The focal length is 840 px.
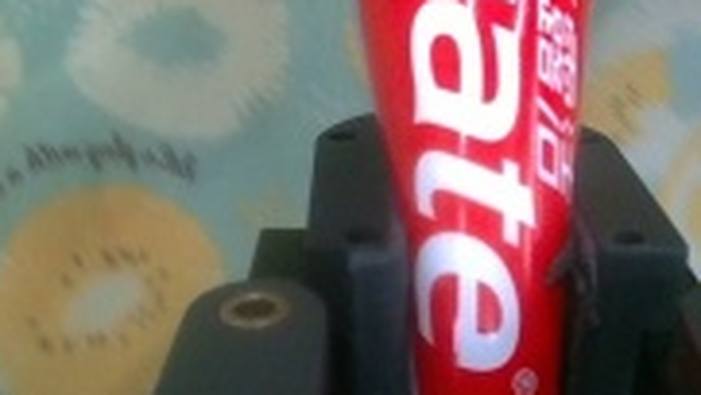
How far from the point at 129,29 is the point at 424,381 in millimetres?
120

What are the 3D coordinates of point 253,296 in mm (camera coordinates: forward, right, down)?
(81, -9, 10)

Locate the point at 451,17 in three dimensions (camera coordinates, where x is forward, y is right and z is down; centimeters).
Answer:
(8.8, 1.1, -1.8)

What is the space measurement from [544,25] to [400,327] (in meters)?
0.035

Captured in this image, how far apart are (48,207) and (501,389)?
114 mm

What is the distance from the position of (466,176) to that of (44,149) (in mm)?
113

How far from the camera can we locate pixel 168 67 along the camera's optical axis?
0.588 ft

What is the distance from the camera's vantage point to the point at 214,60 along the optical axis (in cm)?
18.1

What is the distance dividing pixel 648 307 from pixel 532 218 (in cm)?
1.5

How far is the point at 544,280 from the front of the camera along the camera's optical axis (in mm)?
88

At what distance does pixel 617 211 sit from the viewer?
0.294 ft

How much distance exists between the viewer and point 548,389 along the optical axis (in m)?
0.089

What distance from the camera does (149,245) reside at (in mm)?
170

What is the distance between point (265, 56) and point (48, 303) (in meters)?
0.067

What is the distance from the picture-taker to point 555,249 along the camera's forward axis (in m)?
0.089

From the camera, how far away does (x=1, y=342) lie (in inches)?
6.38

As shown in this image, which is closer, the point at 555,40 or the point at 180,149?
the point at 555,40

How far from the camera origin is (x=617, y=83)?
0.188m

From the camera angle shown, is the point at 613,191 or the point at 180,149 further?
the point at 180,149

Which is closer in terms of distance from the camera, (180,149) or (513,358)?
(513,358)

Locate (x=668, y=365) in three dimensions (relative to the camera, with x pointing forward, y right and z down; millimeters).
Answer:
(79, 31, 16)
